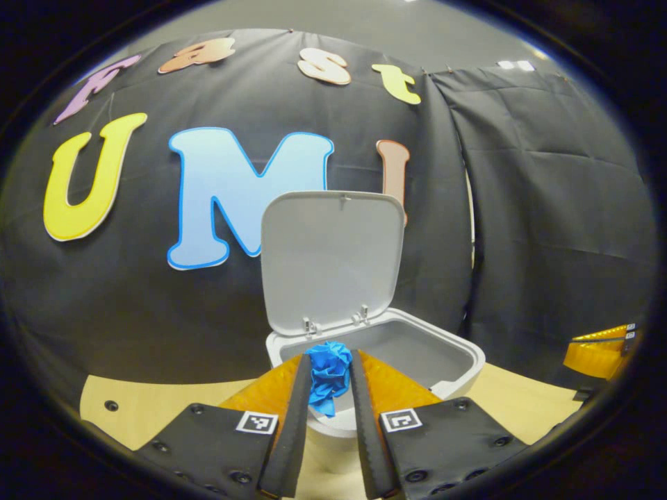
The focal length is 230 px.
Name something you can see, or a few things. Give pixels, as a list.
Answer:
- bin (452, 360)
- table (160, 409)

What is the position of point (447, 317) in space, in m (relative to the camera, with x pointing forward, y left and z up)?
(0.750, -0.444, -0.291)

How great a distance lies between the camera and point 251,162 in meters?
0.416

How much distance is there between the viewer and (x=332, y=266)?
0.985 feet

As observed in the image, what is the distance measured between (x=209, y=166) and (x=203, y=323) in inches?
14.71

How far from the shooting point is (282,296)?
27.5 centimetres

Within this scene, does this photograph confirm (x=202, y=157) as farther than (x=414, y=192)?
No

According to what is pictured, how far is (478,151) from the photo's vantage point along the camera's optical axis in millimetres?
626

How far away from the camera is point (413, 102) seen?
0.643 m

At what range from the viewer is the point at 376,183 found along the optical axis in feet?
1.859

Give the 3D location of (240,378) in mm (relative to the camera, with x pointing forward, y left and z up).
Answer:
(438, 234, -365)

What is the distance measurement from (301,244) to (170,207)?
306 millimetres

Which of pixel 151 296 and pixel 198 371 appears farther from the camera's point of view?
pixel 198 371

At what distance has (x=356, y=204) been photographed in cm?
29.0

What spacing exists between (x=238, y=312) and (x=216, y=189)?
29.7 cm

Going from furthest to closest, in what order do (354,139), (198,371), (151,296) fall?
1. (354,139)
2. (198,371)
3. (151,296)

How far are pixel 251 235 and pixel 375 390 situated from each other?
1.341 ft

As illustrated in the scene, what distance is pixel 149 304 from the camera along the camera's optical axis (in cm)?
33.6
